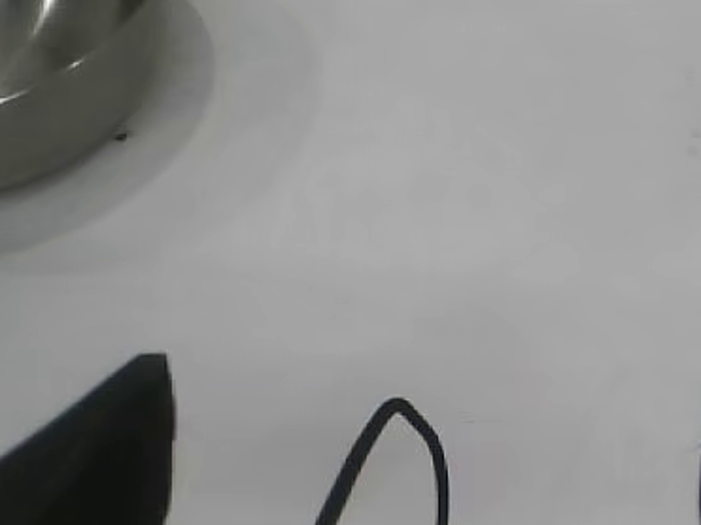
(1) whether the spot at pixel (412, 2) is farther from the viewer than the spot at pixel (673, 378)
(Y/N)
Solution: Y
(2) Let me know whether the spot at pixel (193, 225) is farther from the camera than 700 mm. (Y/N)
Solution: N
(3) Checking: how far is the spot at pixel (89, 316) from my camera right now, in millimeters? Roughly is fine.
Solution: ~413 mm
(4) distance from camera to the spot at pixel (312, 493), in millimeters? Roughly is fine.
Solution: ~360 mm
(5) What's the distance from my viewpoint to the spot at pixel (494, 89), in millimeters? Roughly is fine.
Solution: ~476 mm
